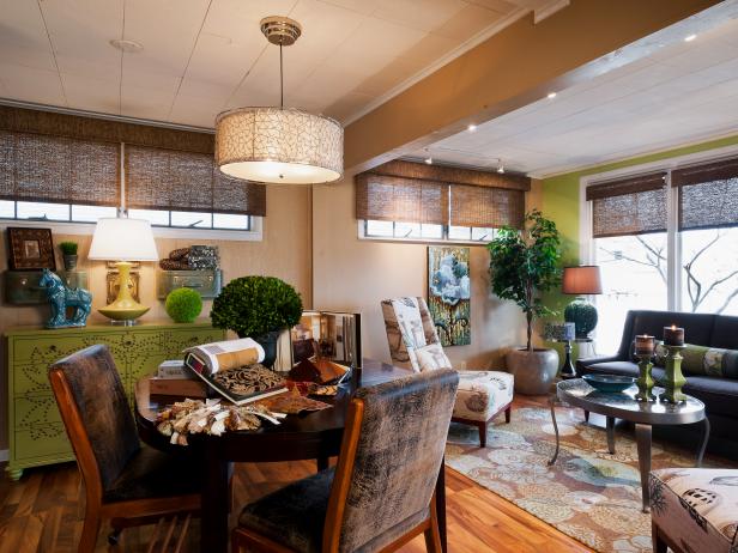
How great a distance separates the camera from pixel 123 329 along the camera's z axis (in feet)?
10.3

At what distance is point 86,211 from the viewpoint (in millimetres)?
3486

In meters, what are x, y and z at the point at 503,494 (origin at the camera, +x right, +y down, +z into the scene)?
(0.75, 1.22, 2.71)

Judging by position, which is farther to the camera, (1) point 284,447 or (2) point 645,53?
(2) point 645,53

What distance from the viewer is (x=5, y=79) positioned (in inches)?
113

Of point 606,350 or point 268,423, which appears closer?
point 268,423

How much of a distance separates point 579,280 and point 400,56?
121 inches

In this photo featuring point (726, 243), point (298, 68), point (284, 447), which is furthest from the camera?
point (726, 243)

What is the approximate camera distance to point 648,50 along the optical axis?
1.87m

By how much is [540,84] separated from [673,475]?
1.68 meters

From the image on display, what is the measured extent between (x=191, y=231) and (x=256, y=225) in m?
0.52

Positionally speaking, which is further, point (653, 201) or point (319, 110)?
point (653, 201)

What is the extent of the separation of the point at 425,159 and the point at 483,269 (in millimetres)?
1374

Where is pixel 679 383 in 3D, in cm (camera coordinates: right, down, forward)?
(173, 60, 271)

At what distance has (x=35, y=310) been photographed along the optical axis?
3.30m

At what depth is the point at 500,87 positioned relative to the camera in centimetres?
235

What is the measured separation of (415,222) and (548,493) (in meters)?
2.75

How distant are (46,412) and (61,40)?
213 cm

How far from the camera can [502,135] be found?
4.04 m

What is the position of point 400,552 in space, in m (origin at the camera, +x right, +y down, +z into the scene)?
(0.14, 1.23, 2.18)

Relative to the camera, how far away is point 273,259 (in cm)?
405

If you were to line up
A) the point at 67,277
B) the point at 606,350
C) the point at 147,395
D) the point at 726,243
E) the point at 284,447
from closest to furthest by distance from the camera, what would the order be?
1. the point at 284,447
2. the point at 147,395
3. the point at 67,277
4. the point at 726,243
5. the point at 606,350

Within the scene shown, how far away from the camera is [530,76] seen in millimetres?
2193
